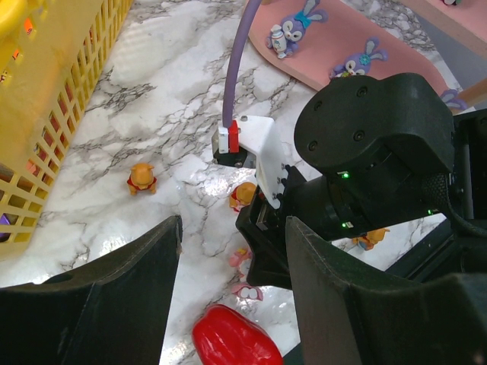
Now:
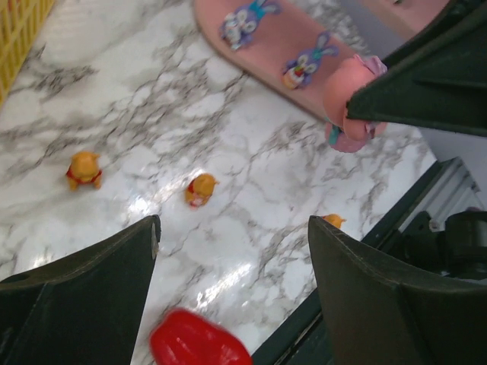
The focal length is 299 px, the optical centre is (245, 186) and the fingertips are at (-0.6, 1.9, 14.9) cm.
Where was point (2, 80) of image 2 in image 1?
[80, 103]
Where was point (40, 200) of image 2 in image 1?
[107, 203]
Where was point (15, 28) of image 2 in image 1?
[89, 60]
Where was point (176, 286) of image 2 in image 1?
[219, 284]
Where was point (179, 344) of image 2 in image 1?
[217, 337]
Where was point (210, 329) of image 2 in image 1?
[245, 327]
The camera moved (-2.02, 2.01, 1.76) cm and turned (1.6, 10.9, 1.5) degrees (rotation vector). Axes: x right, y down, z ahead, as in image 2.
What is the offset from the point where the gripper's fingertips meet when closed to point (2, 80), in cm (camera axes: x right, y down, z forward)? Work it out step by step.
Match in image 1: (80, 103)
Lens distortion: small
Corrected for the turn = (80, 103) rotated by (-1.6, -10.9, -1.5) degrees = (-5, 107)
Shift in y = 107 - 80 = 27 px
Pixels from centre = 107 - 186 = -79 px
Depth = (focal length * move down - pixels from centre * move ahead) / shift = (299 * 2.01 - (-79) * 1.76) / 27 = (600.99 - (-139.04)) / 27 = 740.03 / 27 = 27.4 cm
Right of the camera ~ -22.6 cm
Down from the camera ~ -9.8 cm
From the fingertips = (right, down, depth) - fingertips = (-22.6, -9.8, 27.4) - (-0.6, 1.9, 14.9) = (-22.0, -11.7, 12.5) cm
Is that point where the fingertips would close? no
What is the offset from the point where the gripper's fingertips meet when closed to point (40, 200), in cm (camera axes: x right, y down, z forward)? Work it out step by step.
Match in image 1: (107, 203)
Lens distortion: small
Corrected for the turn = (107, 203) rotated by (-1.6, -10.9, -1.5) degrees = (31, 219)
Shift in y = 219 - 200 = 19 px
Pixels from centre = 219 - 186 = 33 px
Depth = (focal length * move down - pixels from centre * move ahead) / shift = (299 * 2.01 - 33 * 1.76) / 19 = (600.99 - 58.08) / 19 = 542.91 / 19 = 28.6 cm
Right of the camera ~ -19.9 cm
Down from the camera ~ 1.4 cm
From the fingertips = (right, down, depth) - fingertips = (-19.9, 1.4, 28.6) - (-0.6, 1.9, 14.9) = (-19.3, -0.5, 13.7) cm
Is that point where the fingertips would close? no
